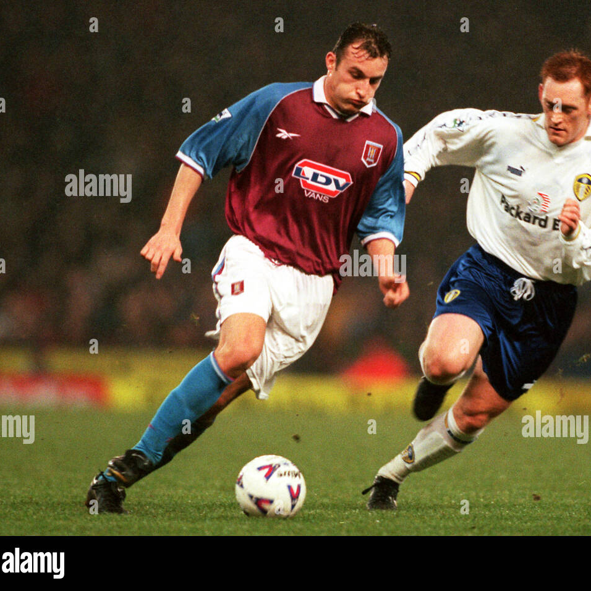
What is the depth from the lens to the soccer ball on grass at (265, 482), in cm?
850.8
